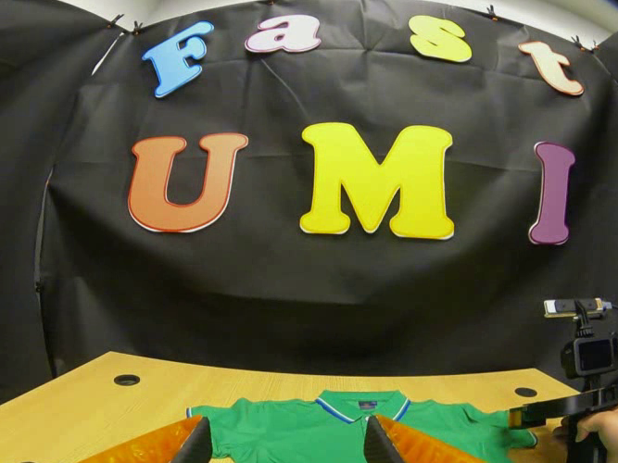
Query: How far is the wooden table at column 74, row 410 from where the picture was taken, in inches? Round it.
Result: 11 inches
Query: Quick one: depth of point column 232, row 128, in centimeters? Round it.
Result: 72 centimeters
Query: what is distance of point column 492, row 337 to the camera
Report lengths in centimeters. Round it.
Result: 59 centimeters
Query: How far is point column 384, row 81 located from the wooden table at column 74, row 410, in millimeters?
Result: 1032 millimeters
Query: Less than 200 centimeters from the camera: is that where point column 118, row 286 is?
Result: yes
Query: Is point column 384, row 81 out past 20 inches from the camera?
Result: yes
